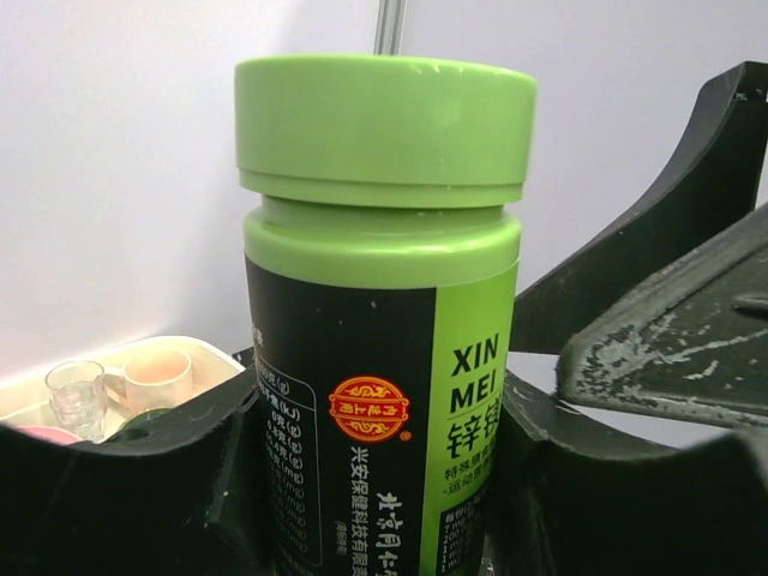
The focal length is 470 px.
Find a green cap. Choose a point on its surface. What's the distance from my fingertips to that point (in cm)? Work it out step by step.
Where the fingertips would meet: at (379, 353), depth ≈ 14.9 cm
Green cap: at (353, 131), depth ≈ 6.1 cm
Ahead = object depth − fingertip depth = 6.1 − 14.9 = -8.8 cm
Right of the fingertips ≈ -0.2 cm
Down from the fingertips ≈ -4.0 cm
Total distance = √(ahead² + right² + down²) = √((-8.8)² + (-0.2)² + (-4.0)²) = 9.7 cm
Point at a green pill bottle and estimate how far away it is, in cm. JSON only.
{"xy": [385, 161], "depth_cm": 6.2}
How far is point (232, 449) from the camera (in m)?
0.082
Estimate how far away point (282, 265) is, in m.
0.070
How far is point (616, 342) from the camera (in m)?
0.087
